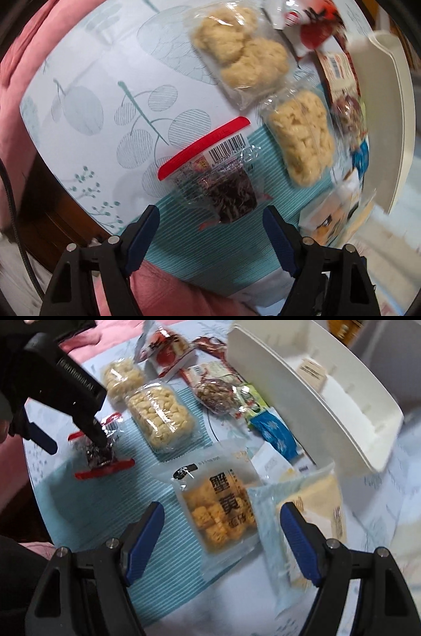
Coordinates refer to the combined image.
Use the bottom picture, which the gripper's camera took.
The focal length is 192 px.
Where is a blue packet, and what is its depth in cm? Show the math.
Location: (271, 429)
Edges: (257, 415), (297, 455)
Size in pixels = √((297 − 257)² + (455 − 415)²) = 57 px
True size ≈ 7.9 cm
Depth = focal length × true size ÷ size in pixels = 192 × 7.9 ÷ 57 = 26.6 cm
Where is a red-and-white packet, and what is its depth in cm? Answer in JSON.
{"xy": [165, 348], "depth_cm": 25.4}
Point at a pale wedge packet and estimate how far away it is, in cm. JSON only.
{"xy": [312, 513], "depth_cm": 17.3}
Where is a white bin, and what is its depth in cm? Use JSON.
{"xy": [321, 385], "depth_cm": 34.6}
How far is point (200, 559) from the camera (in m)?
0.187
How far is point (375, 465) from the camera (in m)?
0.189
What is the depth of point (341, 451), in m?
0.203
